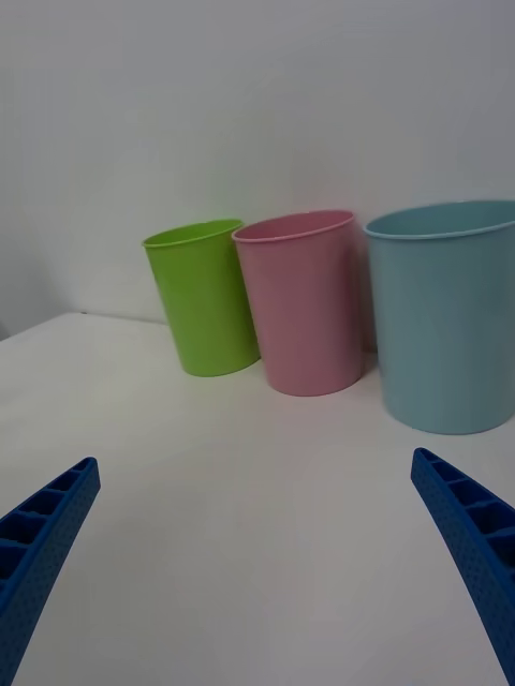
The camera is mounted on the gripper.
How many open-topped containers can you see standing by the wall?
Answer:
There are three open-topped containers by the wall.
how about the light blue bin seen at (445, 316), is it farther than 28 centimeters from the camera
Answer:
yes
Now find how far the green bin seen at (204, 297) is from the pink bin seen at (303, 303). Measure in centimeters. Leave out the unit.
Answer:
17.0
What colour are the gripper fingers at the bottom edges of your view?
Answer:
Dark blue
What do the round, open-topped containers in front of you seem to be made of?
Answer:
They seem to be made of smooth plastic.
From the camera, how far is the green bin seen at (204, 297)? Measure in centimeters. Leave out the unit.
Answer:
62.5
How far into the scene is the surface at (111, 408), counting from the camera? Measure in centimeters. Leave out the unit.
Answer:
64.9
